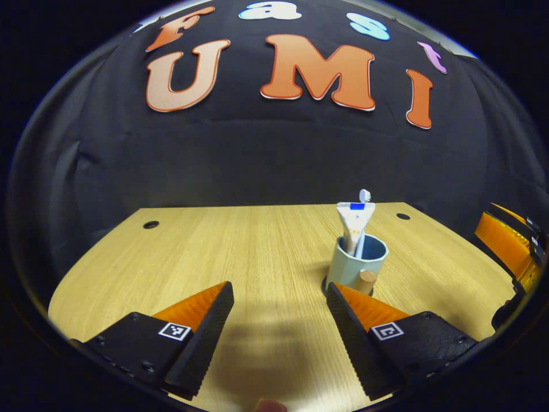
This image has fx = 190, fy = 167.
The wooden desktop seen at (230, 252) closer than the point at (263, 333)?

nope

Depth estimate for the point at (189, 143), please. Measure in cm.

Its depth is about 45.1 cm.

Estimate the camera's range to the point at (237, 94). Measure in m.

Looks like 0.401 m.

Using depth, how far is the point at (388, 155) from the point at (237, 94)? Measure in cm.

Close to 51.0 cm.

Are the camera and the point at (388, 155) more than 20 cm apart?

yep

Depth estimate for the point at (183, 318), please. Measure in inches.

The camera is 2.9 in from the point at (183, 318).

